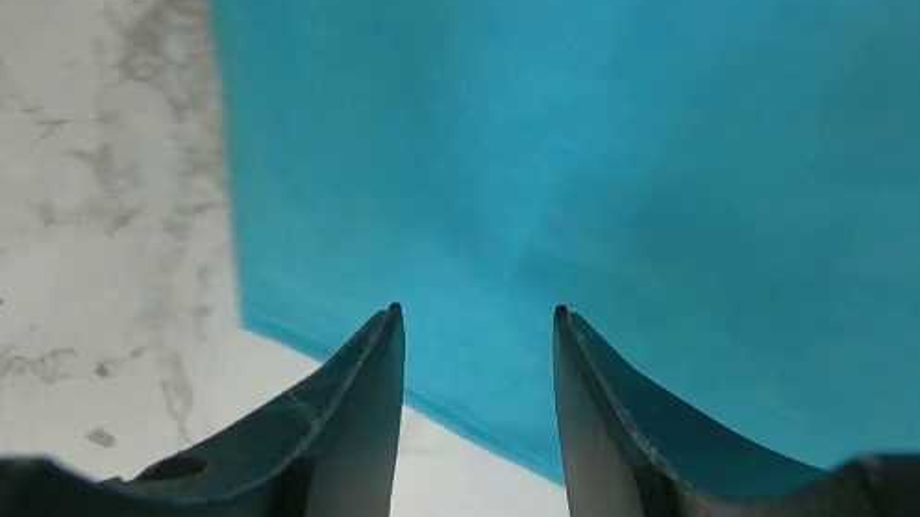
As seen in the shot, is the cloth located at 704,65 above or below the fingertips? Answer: Above
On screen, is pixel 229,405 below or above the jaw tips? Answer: Below
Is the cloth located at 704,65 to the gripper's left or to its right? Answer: Right
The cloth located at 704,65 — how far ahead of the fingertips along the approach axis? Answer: Approx. 7.1 centimeters
